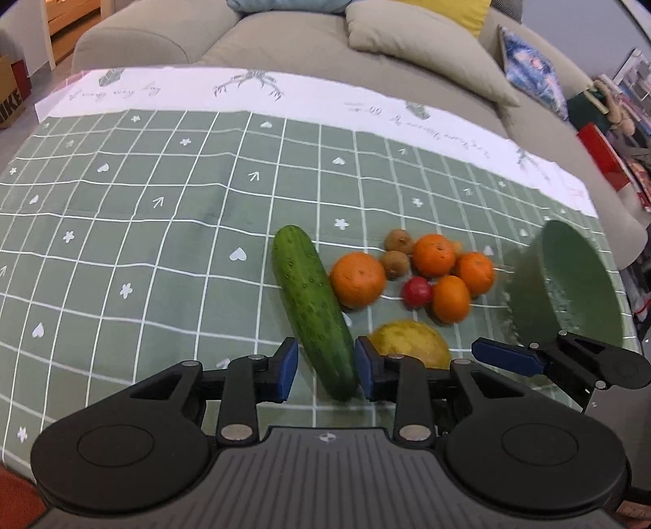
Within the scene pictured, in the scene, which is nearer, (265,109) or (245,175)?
(245,175)

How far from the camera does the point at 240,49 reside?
0.47 metres

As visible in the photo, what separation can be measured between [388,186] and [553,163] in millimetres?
556

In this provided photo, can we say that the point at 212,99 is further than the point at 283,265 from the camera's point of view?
Yes

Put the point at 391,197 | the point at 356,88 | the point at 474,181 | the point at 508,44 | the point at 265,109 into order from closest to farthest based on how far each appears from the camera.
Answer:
the point at 391,197, the point at 265,109, the point at 474,181, the point at 356,88, the point at 508,44

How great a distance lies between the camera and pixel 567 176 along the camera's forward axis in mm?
549

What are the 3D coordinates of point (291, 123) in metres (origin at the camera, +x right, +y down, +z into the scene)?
(-0.047, -0.195, 0.362)

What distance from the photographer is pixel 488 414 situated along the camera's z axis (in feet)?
0.20

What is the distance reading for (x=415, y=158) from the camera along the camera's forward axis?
1.270 feet

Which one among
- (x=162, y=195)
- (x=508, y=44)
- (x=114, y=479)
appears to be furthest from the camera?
(x=508, y=44)

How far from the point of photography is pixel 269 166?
1.032ft

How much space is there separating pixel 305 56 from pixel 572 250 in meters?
0.56

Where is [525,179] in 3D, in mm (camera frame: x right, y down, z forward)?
(371, -173, 462)

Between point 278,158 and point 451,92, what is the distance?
1.591 feet

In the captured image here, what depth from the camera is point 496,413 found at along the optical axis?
0.06m

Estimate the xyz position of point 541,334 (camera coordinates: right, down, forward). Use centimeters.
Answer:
(20.3, 5.9, 23.2)

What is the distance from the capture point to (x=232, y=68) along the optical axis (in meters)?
0.43

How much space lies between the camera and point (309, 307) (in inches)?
8.50

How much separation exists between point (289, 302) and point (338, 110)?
12.46 inches

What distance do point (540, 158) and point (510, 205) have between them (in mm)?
304

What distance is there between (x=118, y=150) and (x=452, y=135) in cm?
50.6

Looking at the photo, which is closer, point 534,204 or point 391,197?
point 391,197

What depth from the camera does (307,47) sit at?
1.645 feet
